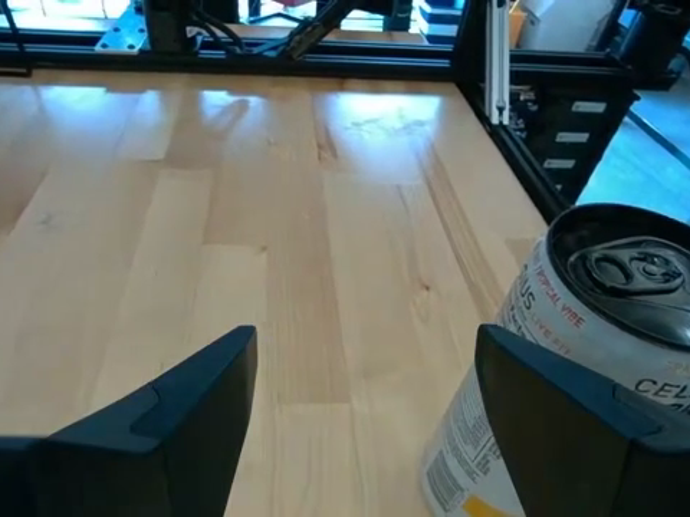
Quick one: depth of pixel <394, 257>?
approx. 0.348 m
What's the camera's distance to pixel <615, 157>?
approx. 2.210 m
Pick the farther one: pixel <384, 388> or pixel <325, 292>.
pixel <325, 292>
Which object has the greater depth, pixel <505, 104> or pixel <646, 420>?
pixel <505, 104>
